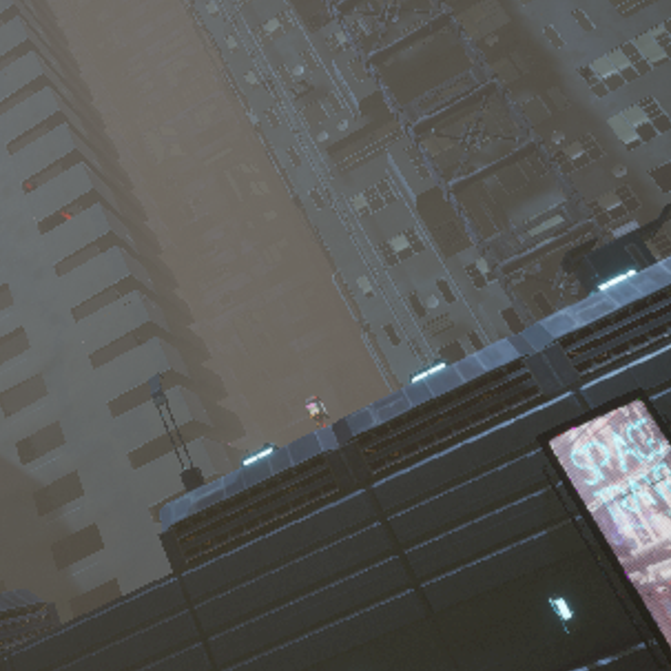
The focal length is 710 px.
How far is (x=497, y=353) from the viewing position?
20951 mm

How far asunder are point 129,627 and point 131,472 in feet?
53.7

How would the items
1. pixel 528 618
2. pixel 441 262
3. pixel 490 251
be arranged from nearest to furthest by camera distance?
1. pixel 528 618
2. pixel 490 251
3. pixel 441 262

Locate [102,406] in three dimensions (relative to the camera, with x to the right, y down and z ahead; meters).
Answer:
(-12.57, 3.85, 36.22)

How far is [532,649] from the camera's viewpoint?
18548 mm

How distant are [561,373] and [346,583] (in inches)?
316

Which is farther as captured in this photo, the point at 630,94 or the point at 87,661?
the point at 630,94

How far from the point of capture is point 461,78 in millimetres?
35390

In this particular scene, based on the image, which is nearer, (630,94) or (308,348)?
(630,94)

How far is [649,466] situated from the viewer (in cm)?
1911

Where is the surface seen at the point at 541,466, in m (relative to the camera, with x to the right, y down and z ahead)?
(5.08, 3.43, 19.39)

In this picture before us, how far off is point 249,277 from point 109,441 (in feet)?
125

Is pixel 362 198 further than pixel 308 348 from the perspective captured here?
No

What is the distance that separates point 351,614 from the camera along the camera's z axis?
19046 millimetres

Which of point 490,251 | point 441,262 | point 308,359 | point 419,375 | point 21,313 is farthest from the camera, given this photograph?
point 308,359

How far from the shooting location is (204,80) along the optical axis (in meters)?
78.5

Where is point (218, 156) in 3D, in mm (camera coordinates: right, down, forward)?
(-12977, -18924, 75104)

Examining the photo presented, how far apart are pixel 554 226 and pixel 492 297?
3.88m

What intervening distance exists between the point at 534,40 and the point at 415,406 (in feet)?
82.5

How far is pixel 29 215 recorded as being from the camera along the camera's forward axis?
39587 millimetres

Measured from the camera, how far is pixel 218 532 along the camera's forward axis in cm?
2024

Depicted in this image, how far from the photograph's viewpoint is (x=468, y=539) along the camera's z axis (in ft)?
62.8

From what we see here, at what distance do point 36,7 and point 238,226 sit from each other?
2843cm
